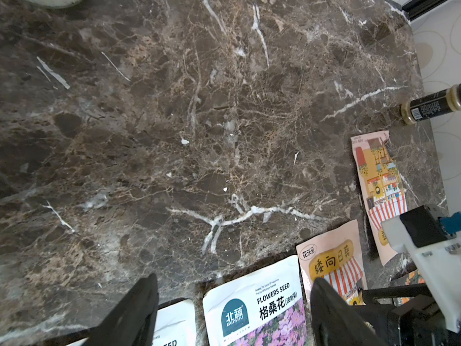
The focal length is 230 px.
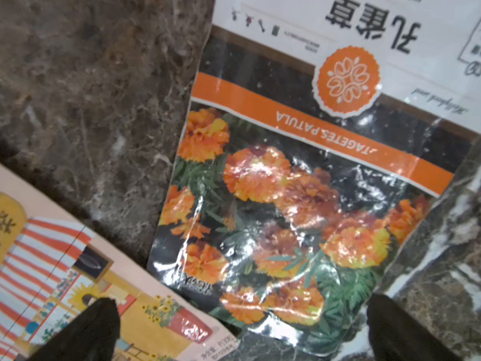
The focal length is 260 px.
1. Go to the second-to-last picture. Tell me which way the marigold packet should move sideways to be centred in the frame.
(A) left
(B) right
A
